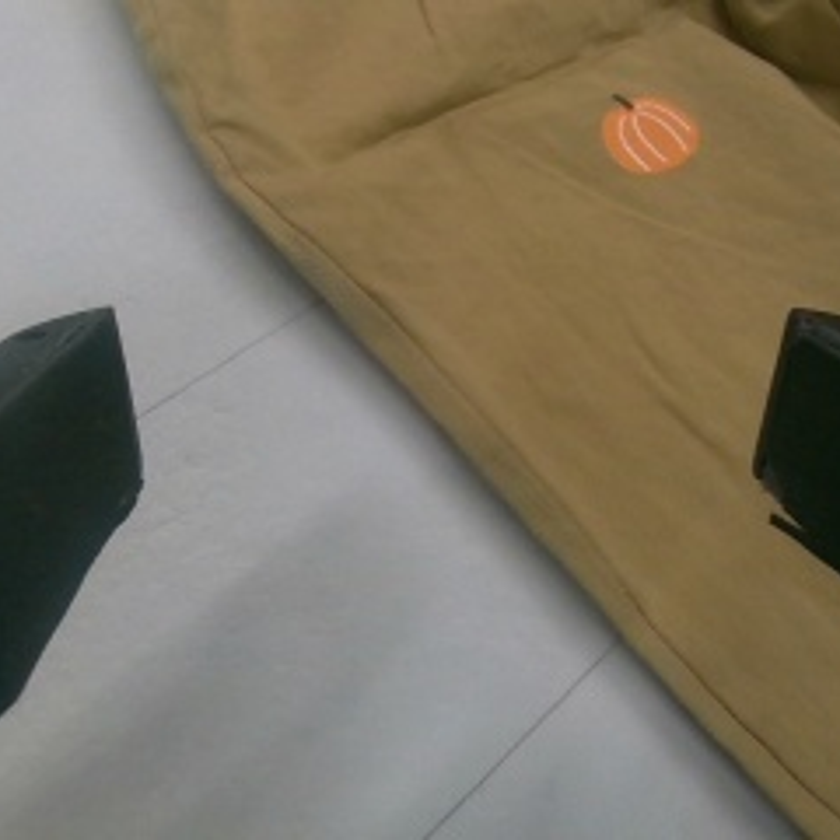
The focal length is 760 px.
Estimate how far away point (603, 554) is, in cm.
14.5
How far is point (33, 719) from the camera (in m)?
0.124
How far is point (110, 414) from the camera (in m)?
0.091
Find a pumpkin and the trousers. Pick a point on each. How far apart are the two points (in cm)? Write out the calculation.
Pumpkin: pixel (649, 138), depth ≈ 19.5 cm
Trousers: pixel (631, 299), depth ≈ 17.3 cm
Offset in the image plane ≈ 4.7 cm
Depth offset = 19.5 − 17.3 = 2.2 cm
Total distance = √(offset in the image plane² + depth offset²) = √(4.7² + 2.2²) = 5.2 cm
